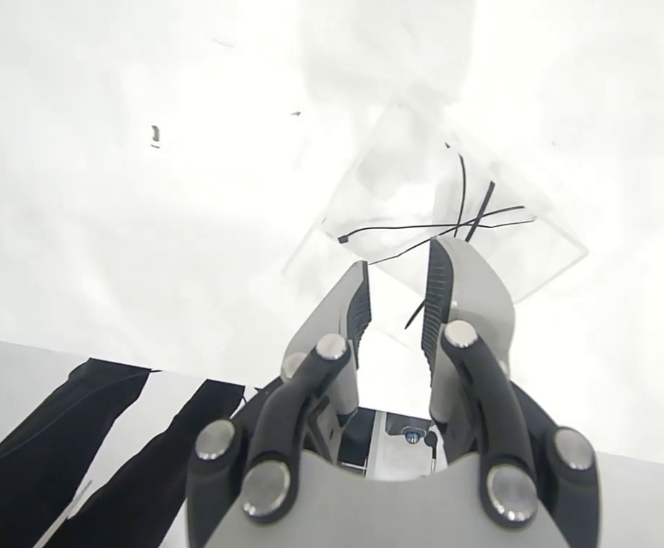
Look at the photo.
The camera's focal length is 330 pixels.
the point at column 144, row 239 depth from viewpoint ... 229 mm
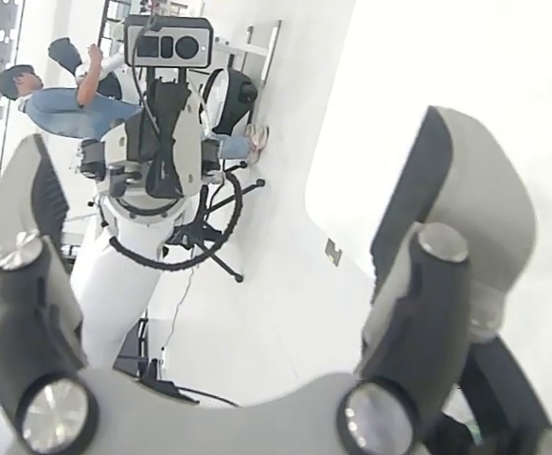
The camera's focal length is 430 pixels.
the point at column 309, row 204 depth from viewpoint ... 659 mm
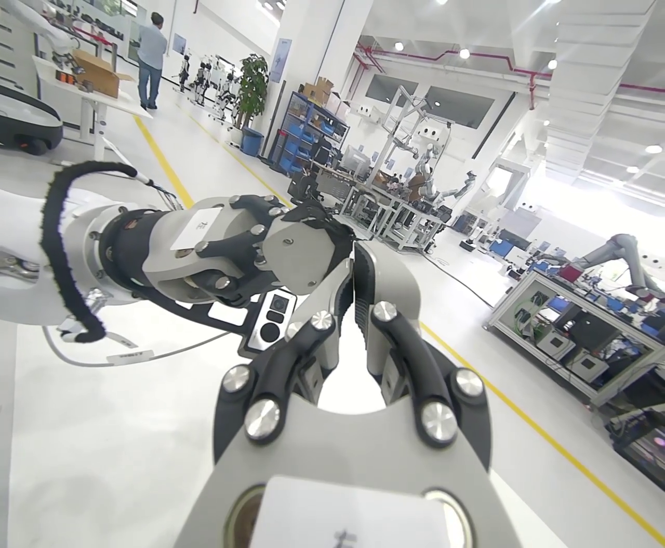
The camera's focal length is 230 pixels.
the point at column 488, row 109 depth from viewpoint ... 5518 mm
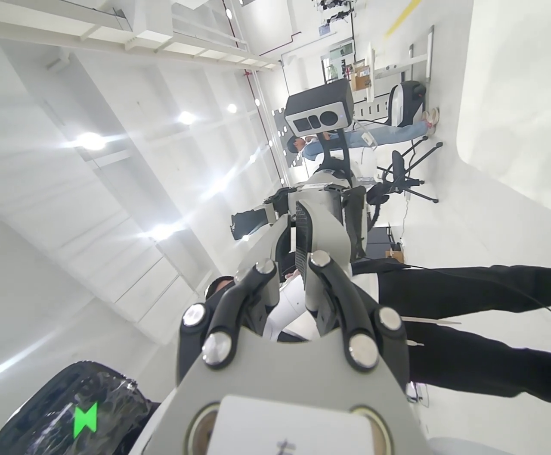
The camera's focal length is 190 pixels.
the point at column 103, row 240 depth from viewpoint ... 2503 mm
